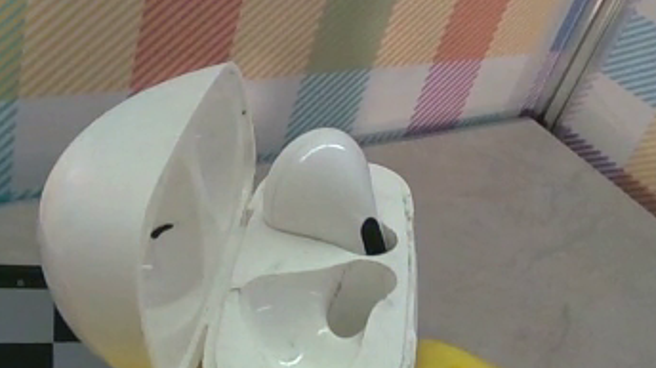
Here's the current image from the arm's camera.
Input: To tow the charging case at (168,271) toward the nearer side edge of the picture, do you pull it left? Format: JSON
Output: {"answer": "yes"}
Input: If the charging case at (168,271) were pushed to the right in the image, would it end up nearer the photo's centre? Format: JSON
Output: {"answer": "yes"}
